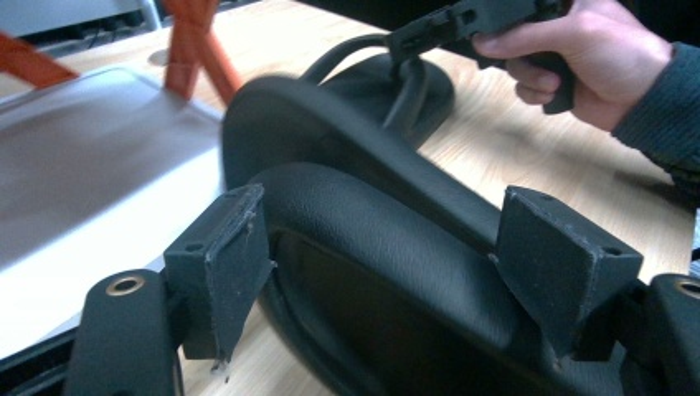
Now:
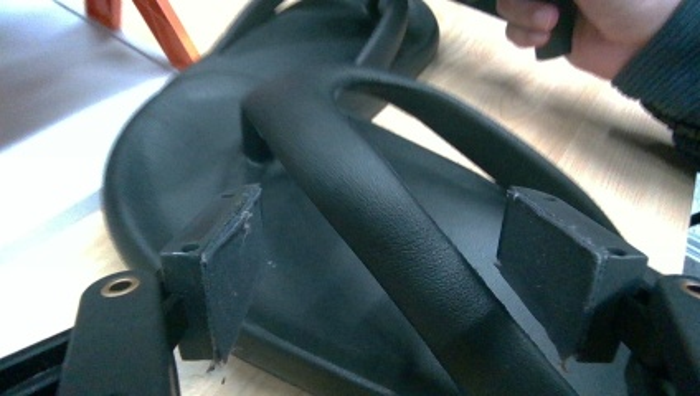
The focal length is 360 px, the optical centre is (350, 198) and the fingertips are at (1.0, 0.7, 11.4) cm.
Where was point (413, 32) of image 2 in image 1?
[432, 92]
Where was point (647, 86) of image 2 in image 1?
[641, 138]
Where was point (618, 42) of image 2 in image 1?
[612, 102]
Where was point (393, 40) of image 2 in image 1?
[416, 101]
